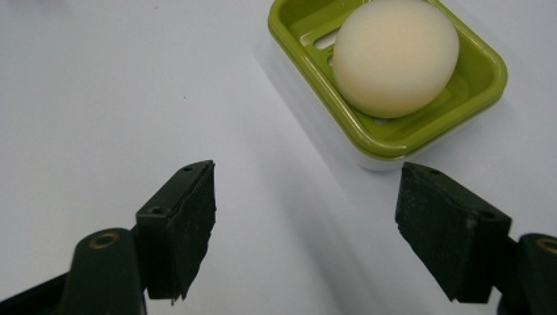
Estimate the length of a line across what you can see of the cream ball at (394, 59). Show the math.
Physical size: about 6.4 cm
Edge pixels: (333, 59), (456, 59)
Size in pixels = 456 - 333 = 123 px
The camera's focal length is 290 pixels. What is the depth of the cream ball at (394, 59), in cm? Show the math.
Distance from the camera = focal length * physical size / size in pixels = 290 * 6.4 / 123 = 15.1 cm
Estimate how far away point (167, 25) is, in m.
0.236
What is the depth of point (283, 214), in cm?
17.3
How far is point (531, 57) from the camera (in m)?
0.190
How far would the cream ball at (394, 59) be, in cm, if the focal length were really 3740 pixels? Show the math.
Distance from the camera = focal length * physical size / size in pixels = 3740 * 6.4 / 123 = 194.6 cm
